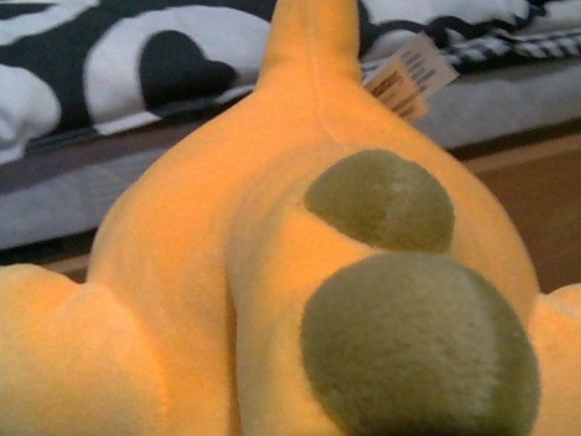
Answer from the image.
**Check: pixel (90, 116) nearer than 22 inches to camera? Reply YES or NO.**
YES

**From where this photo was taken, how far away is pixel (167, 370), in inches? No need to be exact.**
It's about 5 inches away.

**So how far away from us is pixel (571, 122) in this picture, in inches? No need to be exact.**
20 inches or so.

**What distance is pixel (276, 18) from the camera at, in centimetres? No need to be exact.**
I'd estimate 19 centimetres.

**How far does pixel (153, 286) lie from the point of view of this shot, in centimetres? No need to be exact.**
Close to 12 centimetres.

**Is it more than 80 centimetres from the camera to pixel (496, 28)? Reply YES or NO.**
NO

